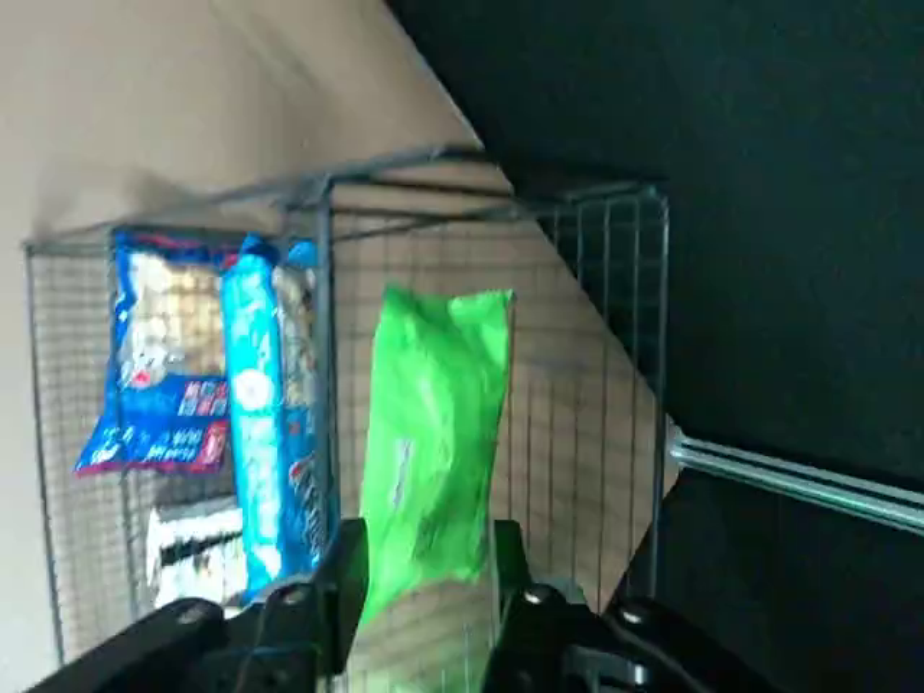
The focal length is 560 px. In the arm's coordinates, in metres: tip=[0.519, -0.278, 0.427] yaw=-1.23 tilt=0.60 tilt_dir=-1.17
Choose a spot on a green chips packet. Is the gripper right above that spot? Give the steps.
Green chips packet: at (435, 442)
Where the gripper would land: (360, 495)
Gap right in the picture ≈ 0.019 m
Gap up in the picture ≈ 0.021 m
Picture right, in the arm's axes = (cos(yaw), sin(yaw)) = (cos(-1.23), sin(-1.23)) = (0.334, -0.942)
Picture up, in the arm's axes = (-sin(yaw), cos(yaw)) = (0.942, 0.334)
Move = gap right × picture right + gap up × picture up = 0.019 × (0.334, -0.942) + 0.021 × (0.942, 0.334) = (0.026, -0.011) m
Goal = tip + move = (0.519, -0.278) + (0.026, -0.011) = (0.545, -0.289) m
Distance to move = √(0.026² + (-0.011)²) = 0.028 m
Lined up (within 0.02 m)? 0.028 ≥ 0.02, so no
